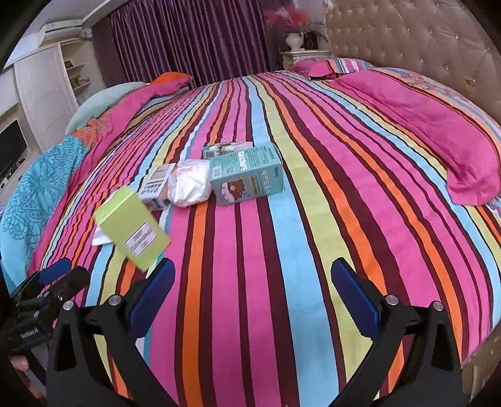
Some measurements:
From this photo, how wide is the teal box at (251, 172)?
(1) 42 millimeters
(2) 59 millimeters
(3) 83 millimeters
(3) 83 millimeters
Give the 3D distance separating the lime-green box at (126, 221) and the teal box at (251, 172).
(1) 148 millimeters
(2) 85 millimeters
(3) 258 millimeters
(1) 148 millimeters
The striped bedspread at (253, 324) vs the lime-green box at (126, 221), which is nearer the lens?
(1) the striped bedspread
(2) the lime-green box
(1) the striped bedspread
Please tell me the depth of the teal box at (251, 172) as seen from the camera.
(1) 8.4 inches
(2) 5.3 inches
(1) 8.4 inches
